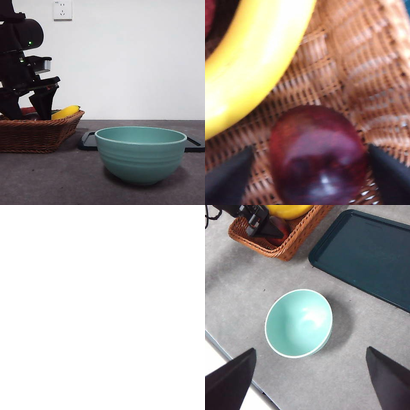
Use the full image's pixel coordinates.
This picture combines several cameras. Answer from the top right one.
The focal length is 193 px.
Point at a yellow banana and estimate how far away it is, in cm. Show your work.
Pixel: (240, 72)
Endpoints: (214, 50), (267, 94)
Size in pixels = √((267 − 214)² + (94 − 50)²) = 69 px
Physical size ≈ 4.2 cm
Depth = focal length × physical size / size in pixels = 193 × 4.2 / 69 = 11.7 cm
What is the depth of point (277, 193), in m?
0.11
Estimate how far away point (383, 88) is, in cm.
13.0
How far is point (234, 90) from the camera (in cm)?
11.3
